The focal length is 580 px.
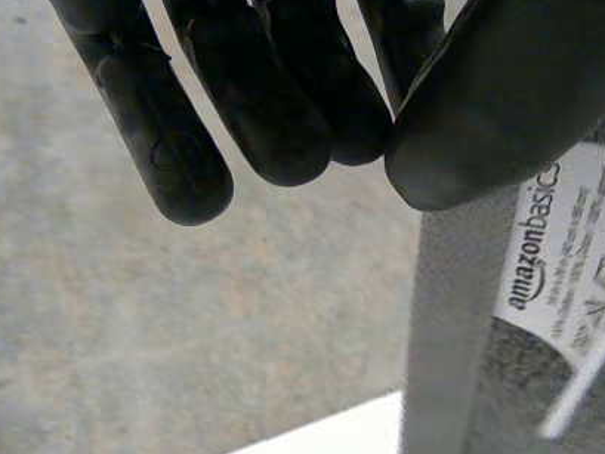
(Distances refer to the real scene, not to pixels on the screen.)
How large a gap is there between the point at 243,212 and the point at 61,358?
8.81 inches

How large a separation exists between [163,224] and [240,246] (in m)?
0.080

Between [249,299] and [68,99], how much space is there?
0.878 ft

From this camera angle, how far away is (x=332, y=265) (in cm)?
64.1

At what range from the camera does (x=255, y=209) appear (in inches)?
24.64

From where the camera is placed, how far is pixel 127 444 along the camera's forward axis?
593mm

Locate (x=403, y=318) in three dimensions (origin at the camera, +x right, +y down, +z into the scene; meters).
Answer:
(0.115, 0.104, 0.657)

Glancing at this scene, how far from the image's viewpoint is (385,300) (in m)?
0.652

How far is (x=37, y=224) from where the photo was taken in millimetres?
583

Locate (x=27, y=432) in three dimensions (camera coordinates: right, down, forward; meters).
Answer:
(-0.257, 0.193, 0.576)

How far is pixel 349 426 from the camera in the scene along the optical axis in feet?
1.914

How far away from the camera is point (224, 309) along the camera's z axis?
0.616 metres

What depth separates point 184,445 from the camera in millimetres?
604

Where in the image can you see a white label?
[599,262]

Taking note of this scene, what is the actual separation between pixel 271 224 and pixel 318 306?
0.104m
